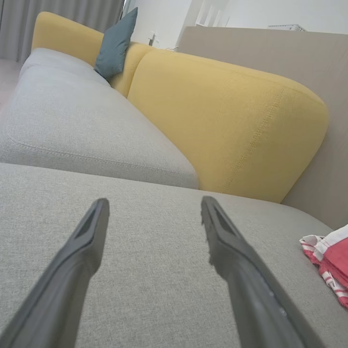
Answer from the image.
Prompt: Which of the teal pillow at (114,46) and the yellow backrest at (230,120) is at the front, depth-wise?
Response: the yellow backrest

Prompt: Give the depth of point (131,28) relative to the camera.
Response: approximately 1661 millimetres

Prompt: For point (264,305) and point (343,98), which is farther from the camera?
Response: point (343,98)

